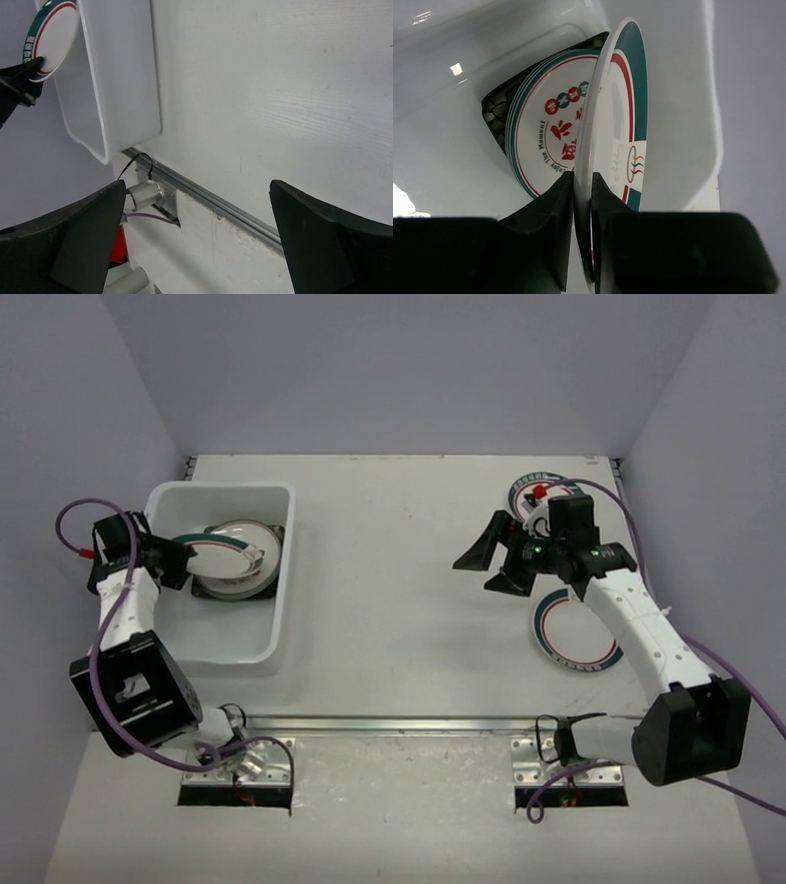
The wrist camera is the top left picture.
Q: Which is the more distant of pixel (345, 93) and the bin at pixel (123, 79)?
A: The bin at pixel (123, 79)
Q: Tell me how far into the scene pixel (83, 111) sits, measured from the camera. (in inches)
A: 26.7 in
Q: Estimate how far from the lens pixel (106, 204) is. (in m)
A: 0.118 m
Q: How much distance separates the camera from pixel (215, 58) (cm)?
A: 38.1 cm
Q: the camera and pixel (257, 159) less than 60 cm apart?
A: Yes
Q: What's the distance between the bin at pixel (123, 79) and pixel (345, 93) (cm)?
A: 36.2 cm
